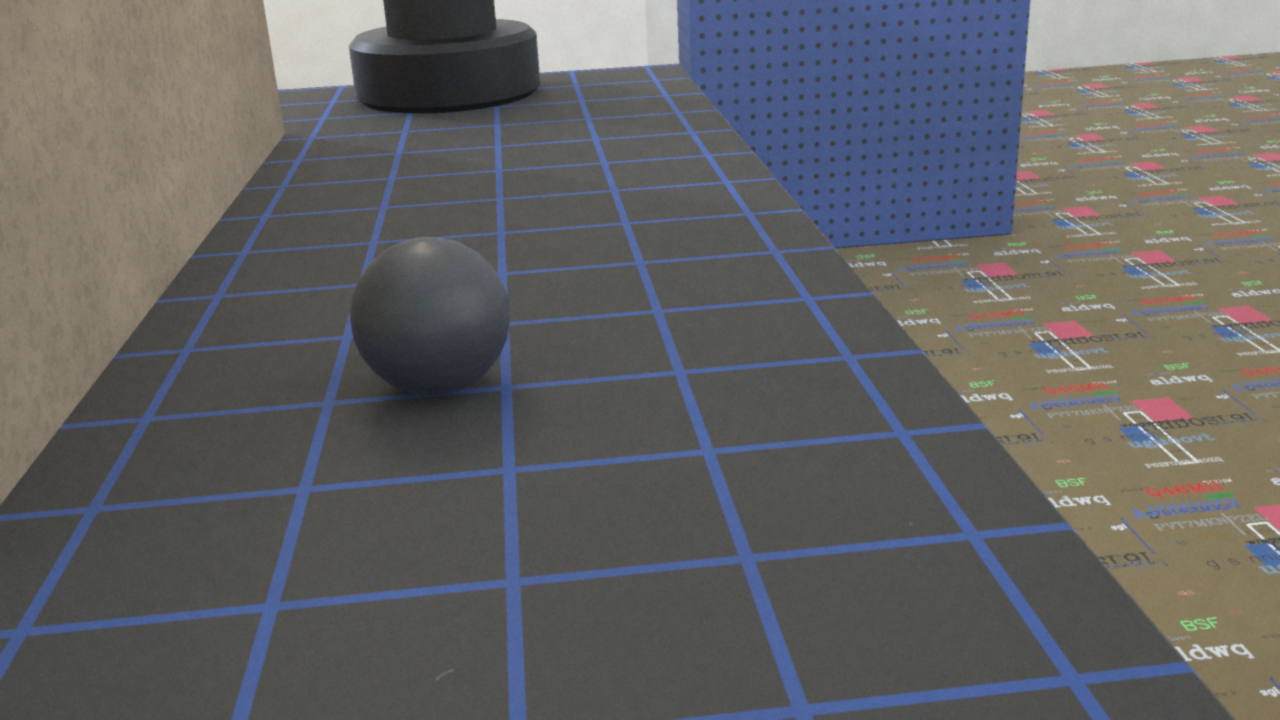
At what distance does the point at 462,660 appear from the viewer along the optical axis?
0.693ft

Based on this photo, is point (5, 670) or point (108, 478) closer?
point (5, 670)

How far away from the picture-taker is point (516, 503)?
26.0cm

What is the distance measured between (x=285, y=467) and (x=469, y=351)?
0.166 feet

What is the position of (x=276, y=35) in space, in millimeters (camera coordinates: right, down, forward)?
(-286, -255, 962)

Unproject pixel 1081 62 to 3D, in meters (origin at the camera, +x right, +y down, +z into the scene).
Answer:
(1.418, -0.956, 3.928)

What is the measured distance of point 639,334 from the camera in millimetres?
345

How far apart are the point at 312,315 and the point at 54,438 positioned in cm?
9.0

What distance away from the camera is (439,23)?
63.6 centimetres

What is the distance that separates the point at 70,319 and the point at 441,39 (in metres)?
0.360

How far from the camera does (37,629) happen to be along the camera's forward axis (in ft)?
0.740

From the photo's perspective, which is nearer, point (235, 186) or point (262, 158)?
point (235, 186)

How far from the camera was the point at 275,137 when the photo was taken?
1.921ft

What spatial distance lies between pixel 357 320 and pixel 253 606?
3.46 inches

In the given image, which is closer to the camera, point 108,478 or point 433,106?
point 108,478

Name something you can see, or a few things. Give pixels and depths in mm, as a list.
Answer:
- ball (430, 316): 289 mm

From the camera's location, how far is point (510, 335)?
34.8cm

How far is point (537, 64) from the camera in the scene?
670 mm
